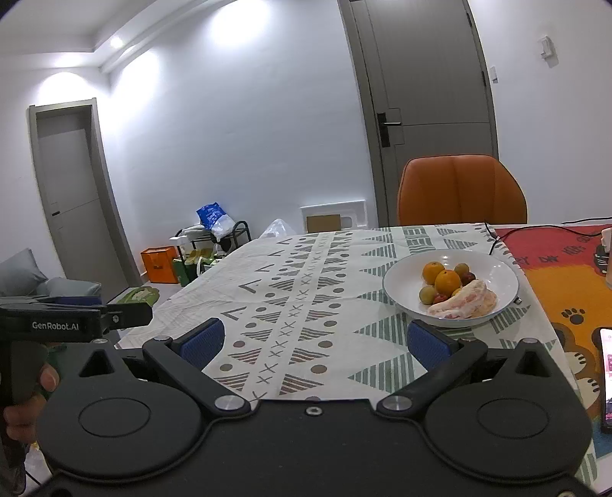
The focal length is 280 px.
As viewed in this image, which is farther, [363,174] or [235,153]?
[235,153]

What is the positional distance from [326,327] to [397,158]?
1584mm

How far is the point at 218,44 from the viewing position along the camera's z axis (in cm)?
165.2

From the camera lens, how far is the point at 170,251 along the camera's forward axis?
2325mm

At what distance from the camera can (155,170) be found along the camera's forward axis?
220.9 centimetres

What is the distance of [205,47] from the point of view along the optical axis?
1.675 m

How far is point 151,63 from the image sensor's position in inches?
71.12

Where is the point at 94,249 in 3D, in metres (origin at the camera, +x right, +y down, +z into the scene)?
(-2.084, -0.028, 2.117)

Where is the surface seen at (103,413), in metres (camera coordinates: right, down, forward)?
(-0.046, 0.035, 0.042)

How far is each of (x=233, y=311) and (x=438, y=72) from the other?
1.808 meters

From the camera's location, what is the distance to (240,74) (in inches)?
67.90

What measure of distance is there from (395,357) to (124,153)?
9.712 ft

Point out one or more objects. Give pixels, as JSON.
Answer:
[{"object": "phone", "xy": [606, 379]}, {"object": "red-orange mat", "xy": [566, 275]}]

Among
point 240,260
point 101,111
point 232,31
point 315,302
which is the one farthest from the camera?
point 101,111

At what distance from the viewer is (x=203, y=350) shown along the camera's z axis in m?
0.108

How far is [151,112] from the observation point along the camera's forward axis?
1.996 meters

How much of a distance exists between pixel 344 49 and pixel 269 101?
2.065 feet

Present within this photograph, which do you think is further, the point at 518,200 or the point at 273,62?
the point at 273,62
